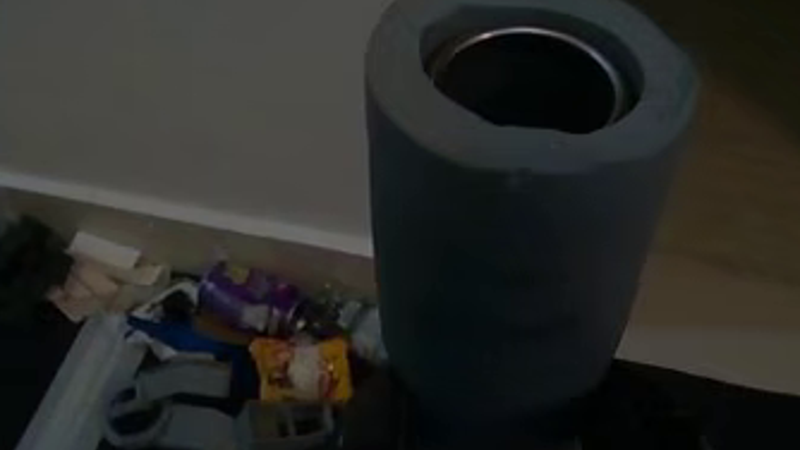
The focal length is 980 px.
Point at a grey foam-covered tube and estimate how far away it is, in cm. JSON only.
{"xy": [511, 233], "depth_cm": 7.5}
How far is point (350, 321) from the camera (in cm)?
62.2
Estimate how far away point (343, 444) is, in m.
0.087
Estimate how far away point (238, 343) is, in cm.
62.1
